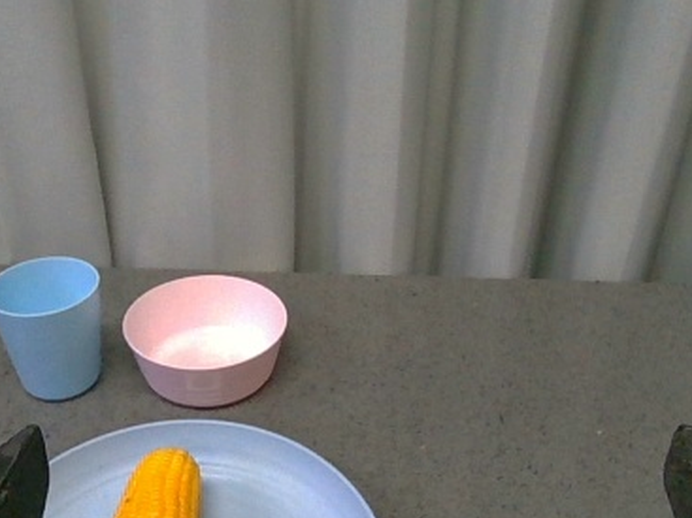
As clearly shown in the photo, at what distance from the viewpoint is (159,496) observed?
1.271 feet

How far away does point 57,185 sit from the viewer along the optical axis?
25.32 inches

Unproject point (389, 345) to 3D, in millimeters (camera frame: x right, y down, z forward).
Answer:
(34, 69, 603)

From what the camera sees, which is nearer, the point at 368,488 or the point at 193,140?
the point at 368,488

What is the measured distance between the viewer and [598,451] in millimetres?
505

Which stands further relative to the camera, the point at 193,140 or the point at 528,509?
the point at 193,140

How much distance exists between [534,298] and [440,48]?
23.2cm

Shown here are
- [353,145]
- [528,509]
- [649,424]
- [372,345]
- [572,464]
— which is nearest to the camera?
[528,509]

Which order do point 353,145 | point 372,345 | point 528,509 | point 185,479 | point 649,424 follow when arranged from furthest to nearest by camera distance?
1. point 353,145
2. point 372,345
3. point 649,424
4. point 528,509
5. point 185,479

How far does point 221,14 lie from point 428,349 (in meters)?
0.31

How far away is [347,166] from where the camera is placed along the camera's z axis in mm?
663

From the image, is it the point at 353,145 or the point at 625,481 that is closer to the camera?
the point at 625,481

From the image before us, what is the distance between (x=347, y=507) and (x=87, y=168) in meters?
0.39

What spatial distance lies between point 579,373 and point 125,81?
430 millimetres

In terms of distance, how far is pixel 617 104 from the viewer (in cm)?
65.1

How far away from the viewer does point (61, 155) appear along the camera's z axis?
2.059 ft

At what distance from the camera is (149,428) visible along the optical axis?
18.11 inches

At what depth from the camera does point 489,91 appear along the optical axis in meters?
0.65

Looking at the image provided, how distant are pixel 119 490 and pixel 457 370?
265 millimetres

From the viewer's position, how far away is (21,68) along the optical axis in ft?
1.91

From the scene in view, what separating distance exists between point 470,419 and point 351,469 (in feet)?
0.32

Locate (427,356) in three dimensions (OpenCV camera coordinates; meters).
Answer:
(0.062, 0.076, 0.589)

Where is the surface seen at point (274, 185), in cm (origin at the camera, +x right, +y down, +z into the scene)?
(-6.4, -6.5, 66.6)
